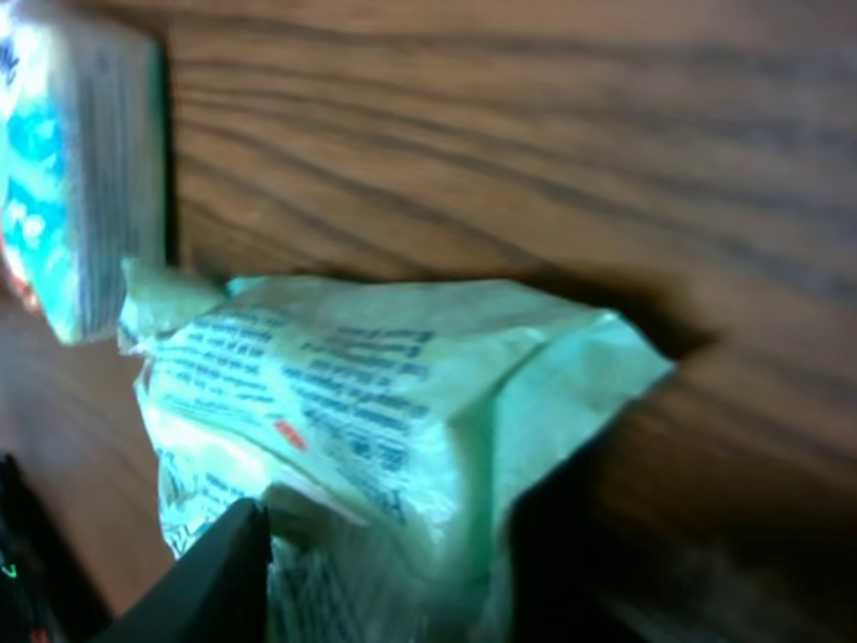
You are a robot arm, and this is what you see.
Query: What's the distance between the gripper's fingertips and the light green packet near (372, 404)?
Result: 3.4 centimeters
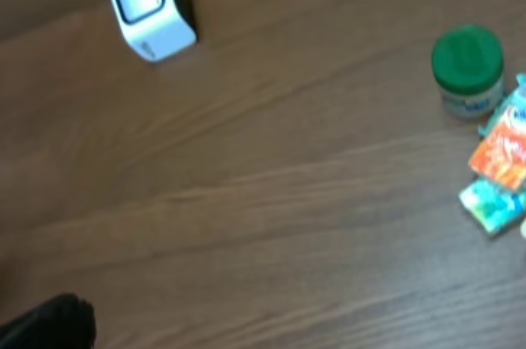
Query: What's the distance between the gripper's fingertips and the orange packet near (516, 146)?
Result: 37.1 centimeters
